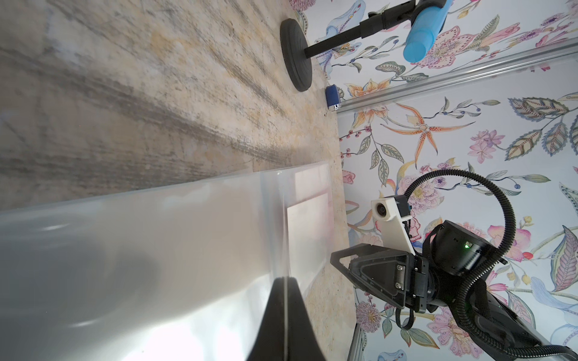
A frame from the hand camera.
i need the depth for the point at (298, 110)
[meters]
Depth: 0.363 m.
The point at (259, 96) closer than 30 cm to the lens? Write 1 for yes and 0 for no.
1
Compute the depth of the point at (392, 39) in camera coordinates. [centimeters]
Maybe 49.2 cm.
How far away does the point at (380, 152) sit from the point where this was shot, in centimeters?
About 72.5 cm from the camera.
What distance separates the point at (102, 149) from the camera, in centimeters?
9.9 cm.
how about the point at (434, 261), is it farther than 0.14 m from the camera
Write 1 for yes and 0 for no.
1
